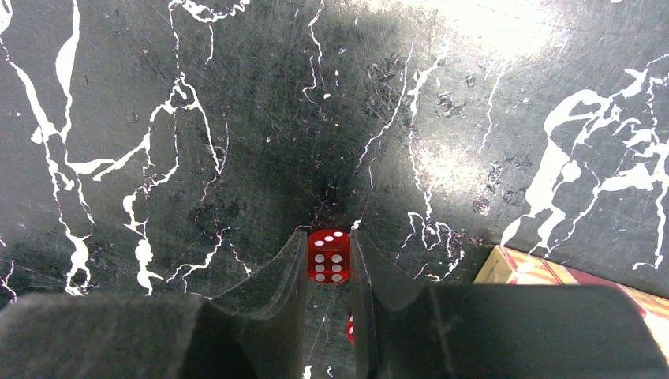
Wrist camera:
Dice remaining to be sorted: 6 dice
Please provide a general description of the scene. Two dark gripper fingers extend from the bottom of the view, with a red die bearing white pips between their tips. Another red object is partly visible below, largely hidden by a finger. The surface is black with white marble-like veins, and part of a box with red and tan colouring appears at the lower right.
What is the depth value of the small red die at (329, 254)? 14.7 cm
Please tell me the depth of the point at (506, 46) as seen from the camera. 11.9 cm
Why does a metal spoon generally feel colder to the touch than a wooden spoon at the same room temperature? Metal conducts heat away from the skin more quickly than wood does.
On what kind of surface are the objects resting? A black, marble-patterned surface with white veins.
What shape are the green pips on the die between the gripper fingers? The pips are white, and round.
Which is at less depth: the point at (28, 265) or the point at (316, 159)? The point at (316, 159)
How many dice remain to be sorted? There are 6 dice remaining to be sorted.
